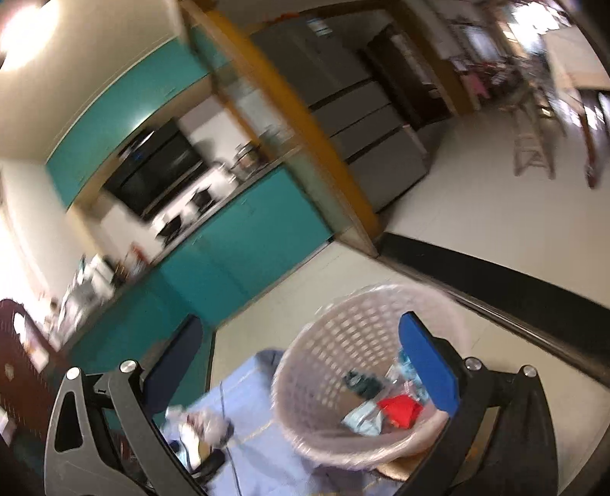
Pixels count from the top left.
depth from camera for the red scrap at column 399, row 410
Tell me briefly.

Its depth is about 28 centimetres.

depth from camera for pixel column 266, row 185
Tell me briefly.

Its depth is about 172 centimetres.

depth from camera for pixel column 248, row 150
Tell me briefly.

Its depth is about 194 centimetres.

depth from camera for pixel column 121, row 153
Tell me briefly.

Its depth is about 153 centimetres.

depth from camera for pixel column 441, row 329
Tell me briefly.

Its depth is about 26 centimetres.

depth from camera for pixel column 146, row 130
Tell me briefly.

Its depth is about 155 centimetres.

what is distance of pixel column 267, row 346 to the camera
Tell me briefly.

Pixel column 267, row 346 sits about 129 centimetres away.

